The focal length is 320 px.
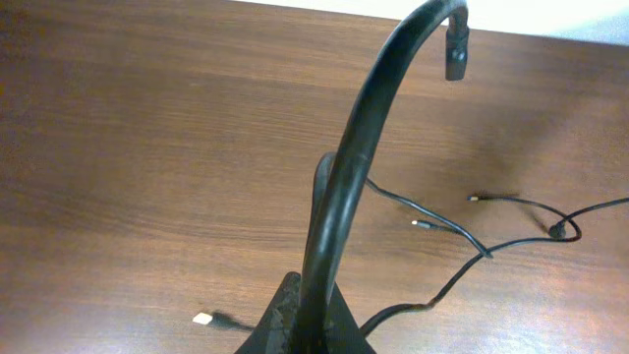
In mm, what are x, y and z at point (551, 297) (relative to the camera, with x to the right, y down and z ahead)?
(374, 189, 498)

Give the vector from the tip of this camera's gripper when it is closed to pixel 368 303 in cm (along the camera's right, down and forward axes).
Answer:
(8.1, 15.5, 38.5)

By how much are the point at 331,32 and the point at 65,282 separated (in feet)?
1.90

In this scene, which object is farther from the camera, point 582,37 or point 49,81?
point 582,37

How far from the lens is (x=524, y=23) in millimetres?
567

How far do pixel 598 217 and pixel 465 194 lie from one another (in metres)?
0.23

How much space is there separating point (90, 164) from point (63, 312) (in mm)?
218

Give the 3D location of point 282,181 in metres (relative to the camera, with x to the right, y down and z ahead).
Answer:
(-0.052, 0.006, 0.509)

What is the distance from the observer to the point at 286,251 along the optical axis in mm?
488

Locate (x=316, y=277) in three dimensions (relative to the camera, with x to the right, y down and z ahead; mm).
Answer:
(0, 21, 68)

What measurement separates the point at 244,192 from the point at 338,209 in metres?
0.45

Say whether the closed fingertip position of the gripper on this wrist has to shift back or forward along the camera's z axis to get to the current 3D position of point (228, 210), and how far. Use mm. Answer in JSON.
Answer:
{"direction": "forward", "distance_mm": 400}

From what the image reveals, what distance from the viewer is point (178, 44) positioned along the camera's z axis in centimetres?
54.6

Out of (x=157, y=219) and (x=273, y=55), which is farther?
(x=273, y=55)

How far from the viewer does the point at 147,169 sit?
500 millimetres

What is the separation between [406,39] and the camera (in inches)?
2.86

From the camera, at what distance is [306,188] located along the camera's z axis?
1.670 ft

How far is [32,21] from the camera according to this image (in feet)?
1.77

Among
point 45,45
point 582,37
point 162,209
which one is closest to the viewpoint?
point 162,209

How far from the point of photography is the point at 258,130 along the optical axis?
524 mm

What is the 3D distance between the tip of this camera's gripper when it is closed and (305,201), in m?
0.41

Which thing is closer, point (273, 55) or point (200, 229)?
point (200, 229)

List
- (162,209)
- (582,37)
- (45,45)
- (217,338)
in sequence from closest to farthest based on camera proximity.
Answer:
(217,338)
(162,209)
(45,45)
(582,37)

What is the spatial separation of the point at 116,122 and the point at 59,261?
225mm

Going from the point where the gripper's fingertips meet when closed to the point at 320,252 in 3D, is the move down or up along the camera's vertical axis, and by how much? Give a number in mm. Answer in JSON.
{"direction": "up", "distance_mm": 18}

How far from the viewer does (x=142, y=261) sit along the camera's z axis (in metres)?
0.47

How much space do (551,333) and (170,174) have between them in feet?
2.11
